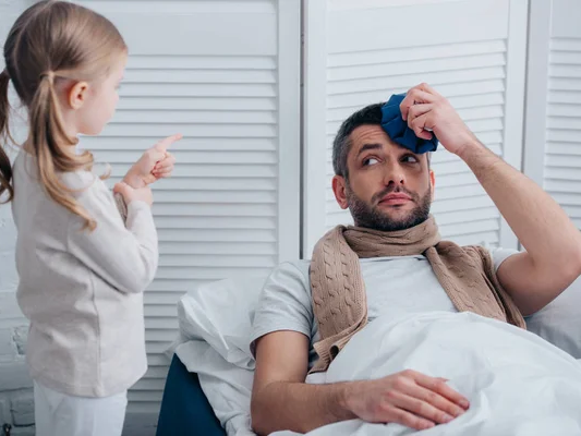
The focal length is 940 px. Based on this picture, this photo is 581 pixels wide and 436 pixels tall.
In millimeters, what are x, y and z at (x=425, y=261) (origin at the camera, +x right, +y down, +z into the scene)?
(280, 89, 1953)

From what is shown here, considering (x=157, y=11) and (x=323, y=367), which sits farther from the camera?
(x=157, y=11)

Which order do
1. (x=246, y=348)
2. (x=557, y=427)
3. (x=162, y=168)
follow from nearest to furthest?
(x=557, y=427) < (x=162, y=168) < (x=246, y=348)

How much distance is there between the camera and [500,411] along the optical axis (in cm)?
137

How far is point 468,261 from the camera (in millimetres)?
1900

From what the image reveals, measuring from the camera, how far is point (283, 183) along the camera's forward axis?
7.51 ft

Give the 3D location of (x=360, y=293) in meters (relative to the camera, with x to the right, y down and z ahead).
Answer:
(0.13, 0.15, 1.82)

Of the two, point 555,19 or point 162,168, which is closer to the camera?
point 162,168

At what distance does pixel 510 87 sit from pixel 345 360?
1.08 metres

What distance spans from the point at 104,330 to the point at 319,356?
1.41ft

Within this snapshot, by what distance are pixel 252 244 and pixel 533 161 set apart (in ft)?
2.55

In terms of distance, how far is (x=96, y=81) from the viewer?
1.44m

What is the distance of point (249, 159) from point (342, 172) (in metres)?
0.34

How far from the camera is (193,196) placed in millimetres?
2289

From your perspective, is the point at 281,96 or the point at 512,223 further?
the point at 281,96

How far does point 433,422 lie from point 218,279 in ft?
3.41

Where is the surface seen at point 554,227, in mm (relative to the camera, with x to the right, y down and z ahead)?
(501, 18, 1788)

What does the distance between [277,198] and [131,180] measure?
2.38ft

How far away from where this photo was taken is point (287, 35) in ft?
7.24

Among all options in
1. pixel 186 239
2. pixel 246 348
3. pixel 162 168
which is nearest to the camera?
pixel 162 168

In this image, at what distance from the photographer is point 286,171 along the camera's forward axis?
2283 millimetres

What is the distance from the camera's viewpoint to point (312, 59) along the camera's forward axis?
2231mm

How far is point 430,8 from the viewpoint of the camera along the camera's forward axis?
7.52 ft
